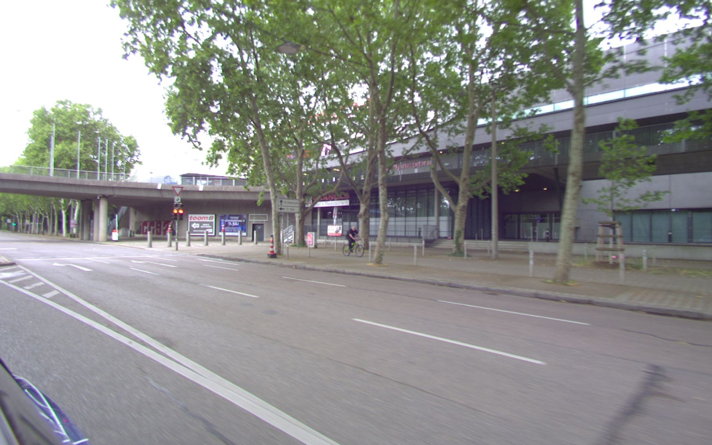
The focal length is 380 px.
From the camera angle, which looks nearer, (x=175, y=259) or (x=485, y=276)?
(x=485, y=276)

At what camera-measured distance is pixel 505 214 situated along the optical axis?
38220 mm

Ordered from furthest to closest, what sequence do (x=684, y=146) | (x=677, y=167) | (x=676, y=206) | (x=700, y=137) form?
(x=676, y=206) > (x=677, y=167) > (x=684, y=146) > (x=700, y=137)

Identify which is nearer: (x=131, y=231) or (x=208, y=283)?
(x=208, y=283)

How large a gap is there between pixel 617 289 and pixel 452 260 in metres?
10.2

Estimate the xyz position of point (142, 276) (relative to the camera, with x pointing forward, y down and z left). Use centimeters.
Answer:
(1367, 187, 764)

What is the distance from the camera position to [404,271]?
1598 cm

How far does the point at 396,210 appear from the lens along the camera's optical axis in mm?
37991

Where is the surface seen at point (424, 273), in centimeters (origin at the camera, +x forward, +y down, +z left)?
(1510, 196, -269)

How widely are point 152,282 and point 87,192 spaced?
38.2 metres

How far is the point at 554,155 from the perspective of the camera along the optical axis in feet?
77.9

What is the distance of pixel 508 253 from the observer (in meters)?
26.5

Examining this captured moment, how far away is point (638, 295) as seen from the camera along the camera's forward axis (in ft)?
33.1

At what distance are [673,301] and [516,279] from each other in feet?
15.1

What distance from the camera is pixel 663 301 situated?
9408mm

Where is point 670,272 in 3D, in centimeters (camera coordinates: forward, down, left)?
(1544, 195, -1259)

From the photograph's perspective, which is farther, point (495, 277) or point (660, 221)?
point (660, 221)

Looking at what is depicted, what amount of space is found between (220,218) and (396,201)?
23.4m

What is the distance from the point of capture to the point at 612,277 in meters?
13.8

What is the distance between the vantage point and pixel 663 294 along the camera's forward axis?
10.5 metres

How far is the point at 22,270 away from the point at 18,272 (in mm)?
723

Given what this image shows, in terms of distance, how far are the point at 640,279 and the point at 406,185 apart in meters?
21.1

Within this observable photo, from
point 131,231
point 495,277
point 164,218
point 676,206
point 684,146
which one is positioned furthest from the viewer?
point 131,231
